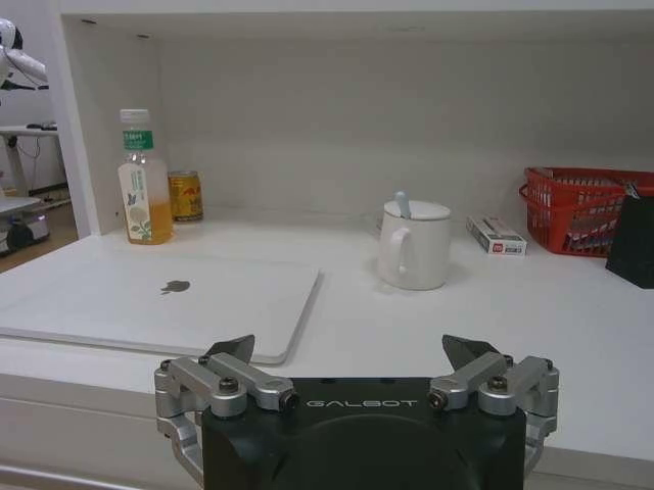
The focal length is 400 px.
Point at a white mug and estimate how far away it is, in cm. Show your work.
Pixel: (413, 245)
Opposite edges: (409, 288), (419, 201)
Apparent span = √((419 - 409)² + (288 - 201)²) = 88 px
True span ≈ 11.1 cm
Distance = focal length · true span / apparent span = 400 · 11.1 / 88 = 50.5 cm
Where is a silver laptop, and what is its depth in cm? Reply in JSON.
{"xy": [164, 302], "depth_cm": 43.0}
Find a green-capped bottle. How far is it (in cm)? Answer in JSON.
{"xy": [143, 179], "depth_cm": 58.9}
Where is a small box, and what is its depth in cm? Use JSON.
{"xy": [495, 236], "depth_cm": 64.0}
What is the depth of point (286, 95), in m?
0.766
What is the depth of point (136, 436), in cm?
33.3
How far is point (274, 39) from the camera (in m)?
0.717
